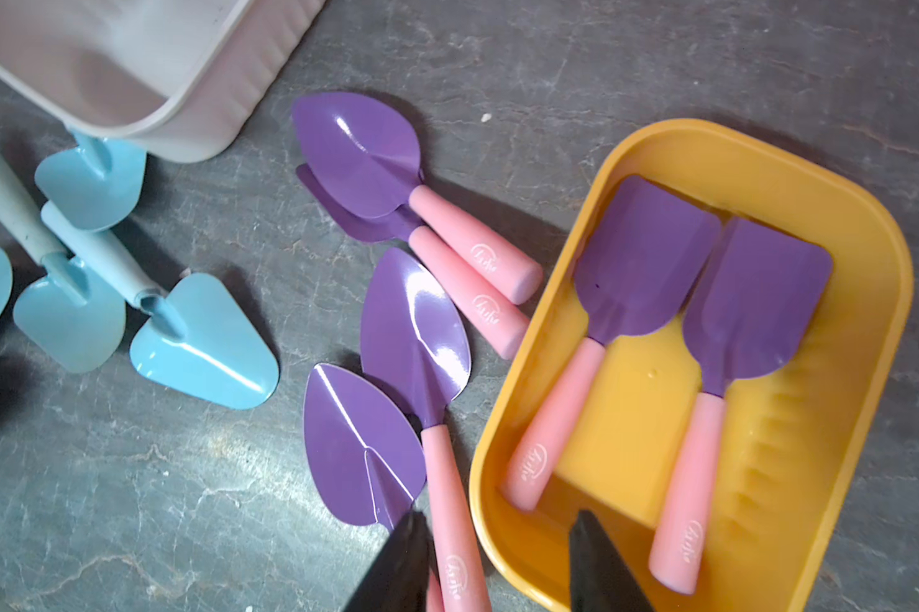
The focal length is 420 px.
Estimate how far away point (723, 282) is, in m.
0.249
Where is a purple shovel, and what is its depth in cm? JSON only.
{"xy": [358, 141], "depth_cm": 29.8}
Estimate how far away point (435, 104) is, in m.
0.309
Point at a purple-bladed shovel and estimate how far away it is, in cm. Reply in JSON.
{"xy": [768, 272], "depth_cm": 24.7}
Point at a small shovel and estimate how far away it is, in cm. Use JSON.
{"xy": [416, 355], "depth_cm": 28.4}
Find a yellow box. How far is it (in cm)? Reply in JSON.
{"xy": [801, 414], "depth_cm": 23.5}
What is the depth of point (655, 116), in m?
0.297
